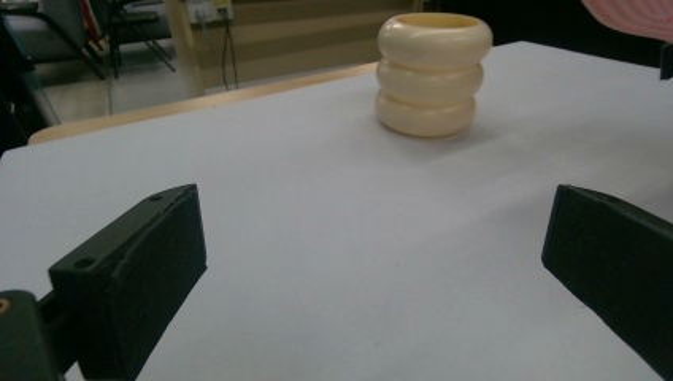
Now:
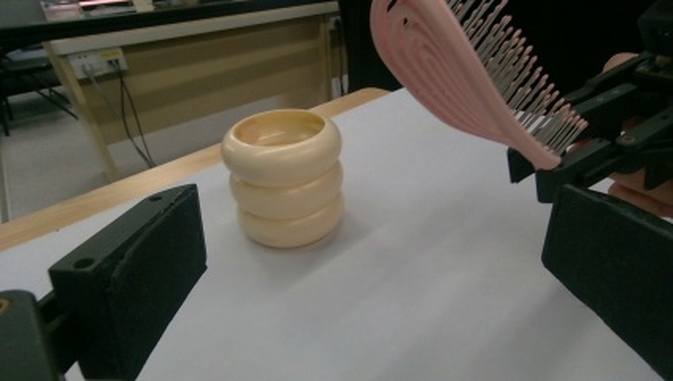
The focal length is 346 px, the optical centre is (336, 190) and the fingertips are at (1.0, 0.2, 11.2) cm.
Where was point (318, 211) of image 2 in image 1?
[452, 106]
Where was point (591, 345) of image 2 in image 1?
out of view
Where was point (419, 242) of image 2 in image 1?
[547, 148]
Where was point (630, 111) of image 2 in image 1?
out of view
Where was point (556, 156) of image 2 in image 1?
out of view
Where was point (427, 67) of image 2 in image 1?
out of view
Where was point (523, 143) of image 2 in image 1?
out of view
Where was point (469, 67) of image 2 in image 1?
out of view
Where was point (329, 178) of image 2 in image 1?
[471, 74]
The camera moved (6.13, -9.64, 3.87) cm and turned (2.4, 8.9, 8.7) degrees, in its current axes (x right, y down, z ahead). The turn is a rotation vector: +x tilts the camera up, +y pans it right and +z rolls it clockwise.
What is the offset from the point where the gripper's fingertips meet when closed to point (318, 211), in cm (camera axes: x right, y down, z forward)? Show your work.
Same point in image 1: (452, 106)
Lens distortion: small
Corrected for the turn = (452, 106) rotated by (-2.4, -8.9, -8.7) degrees = (382, 112)
Parallax in y = 112 − 211 = -99 px
Pixels from centre = 112 − 190 = -78 px
Depth = (focal length × move down − pixels from centre × move ahead) ÷ parallax = (346 × (-9.64) − (-78) × 3.87) ÷ (-99) = (-3335.44 − (-301.86)) ÷ (-99) = -3033.58 ÷ (-99) = 30.6 cm
Right of the camera = (x − centre x) × depth ÷ focal length = (318 − 336) × 30.6 ÷ 346 = -1.6 cm
Down from the camera = (y − centre y) × depth ÷ focal length = (211 − 190) × 30.6 ÷ 346 = 1.9 cm
Offset = (right, down, depth) − fingertips = (-1.6, 1.9, 30.6) − (1.0, 0.2, 11.2) = (-2.6, 1.7, 19.4) cm
Between the fingers? no
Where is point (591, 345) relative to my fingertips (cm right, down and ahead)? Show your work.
Same point in image 1: out of view, so can't triangulate
Depth by eye ≈ 22.2 cm
Right of the camera ≈ 16.6 cm
Down from the camera ≈ 10.0 cm
Offset = (right, down, depth) − fingertips = (16.6, 10.0, 22.2) − (1.0, 0.2, 11.2) = (15.6, 9.8, 11.0) cm
Between the fingers? no
